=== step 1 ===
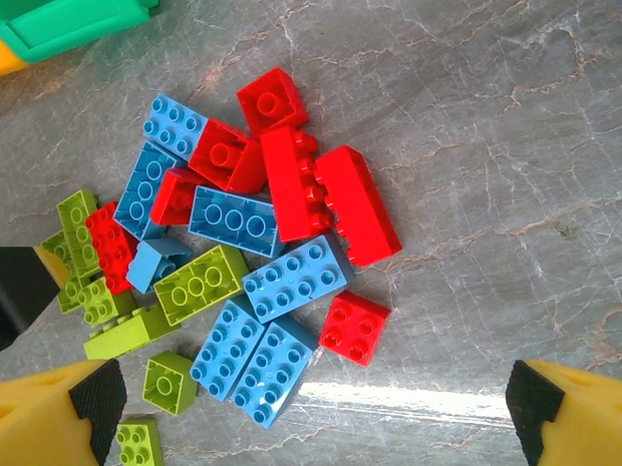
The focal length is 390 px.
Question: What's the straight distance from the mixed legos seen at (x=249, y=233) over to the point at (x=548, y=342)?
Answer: about 7.1 inches

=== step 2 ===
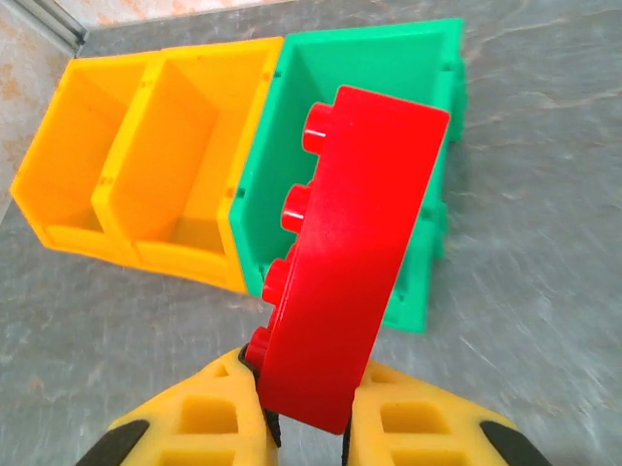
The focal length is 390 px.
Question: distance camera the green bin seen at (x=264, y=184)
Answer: about 10.1 inches

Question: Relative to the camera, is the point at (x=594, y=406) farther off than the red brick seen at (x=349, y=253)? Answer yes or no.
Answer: yes

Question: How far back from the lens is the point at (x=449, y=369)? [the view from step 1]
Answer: about 8.7 inches

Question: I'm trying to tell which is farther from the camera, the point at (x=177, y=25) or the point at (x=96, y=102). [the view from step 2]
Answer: the point at (x=177, y=25)

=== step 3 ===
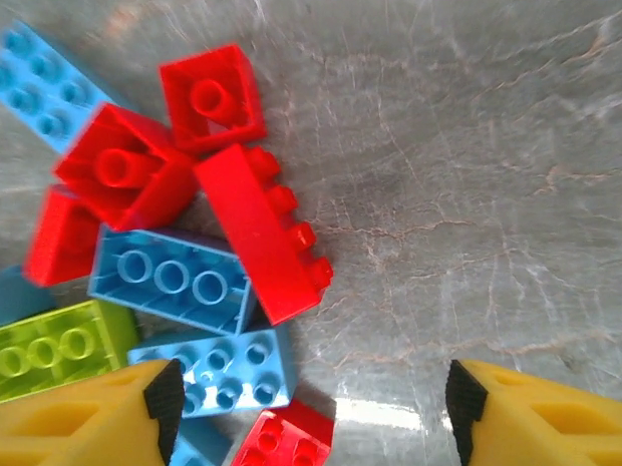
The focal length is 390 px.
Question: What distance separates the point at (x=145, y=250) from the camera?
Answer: about 6.1 inches

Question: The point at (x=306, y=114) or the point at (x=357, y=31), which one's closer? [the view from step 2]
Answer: the point at (x=357, y=31)

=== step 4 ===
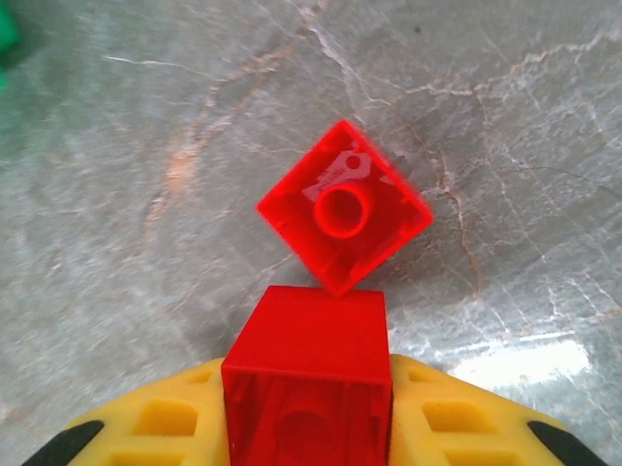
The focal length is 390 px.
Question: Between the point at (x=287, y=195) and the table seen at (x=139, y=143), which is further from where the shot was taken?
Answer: the table seen at (x=139, y=143)

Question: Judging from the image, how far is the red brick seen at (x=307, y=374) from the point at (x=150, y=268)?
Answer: about 3.7 inches

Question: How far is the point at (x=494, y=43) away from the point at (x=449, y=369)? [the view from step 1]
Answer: about 7.1 inches

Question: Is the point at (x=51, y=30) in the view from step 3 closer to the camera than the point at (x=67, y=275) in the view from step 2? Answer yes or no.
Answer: yes

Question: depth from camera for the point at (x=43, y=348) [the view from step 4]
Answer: about 6.6 inches

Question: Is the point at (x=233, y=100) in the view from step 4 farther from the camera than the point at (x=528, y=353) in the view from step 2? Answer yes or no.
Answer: no

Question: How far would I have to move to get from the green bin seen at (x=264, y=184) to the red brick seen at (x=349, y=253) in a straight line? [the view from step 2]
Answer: about 7.5 inches

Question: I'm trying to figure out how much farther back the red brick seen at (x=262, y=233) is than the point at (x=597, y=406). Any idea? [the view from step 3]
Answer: about 2.8 inches

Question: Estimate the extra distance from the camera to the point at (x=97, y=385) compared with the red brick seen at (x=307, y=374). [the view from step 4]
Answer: about 3.6 inches

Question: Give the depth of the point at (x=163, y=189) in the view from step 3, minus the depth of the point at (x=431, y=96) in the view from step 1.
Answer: -3.2 inches

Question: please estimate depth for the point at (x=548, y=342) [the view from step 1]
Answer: about 8.0 inches

